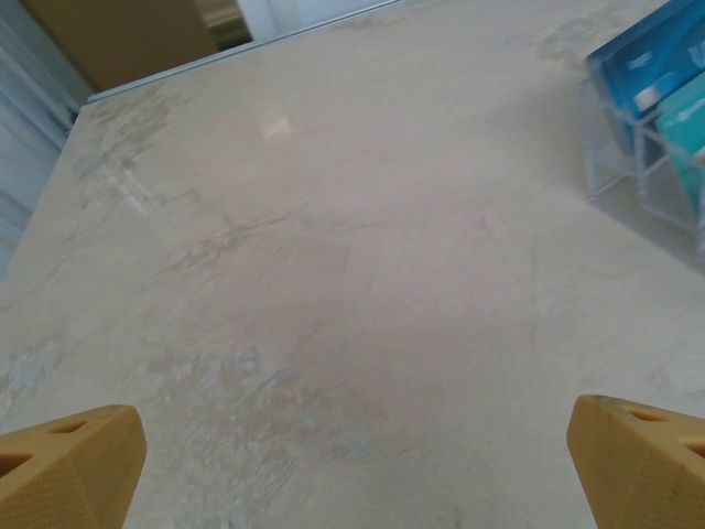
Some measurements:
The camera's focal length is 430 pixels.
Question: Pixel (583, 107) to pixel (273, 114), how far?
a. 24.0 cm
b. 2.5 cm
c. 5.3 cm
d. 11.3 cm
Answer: a.

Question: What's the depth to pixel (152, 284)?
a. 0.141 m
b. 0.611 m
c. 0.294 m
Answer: c.

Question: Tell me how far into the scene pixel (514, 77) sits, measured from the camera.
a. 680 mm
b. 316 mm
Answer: b.

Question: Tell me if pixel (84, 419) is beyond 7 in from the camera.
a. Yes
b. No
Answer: b.

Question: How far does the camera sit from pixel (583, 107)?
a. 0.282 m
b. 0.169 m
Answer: a.

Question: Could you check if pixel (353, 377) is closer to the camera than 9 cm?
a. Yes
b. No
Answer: b.

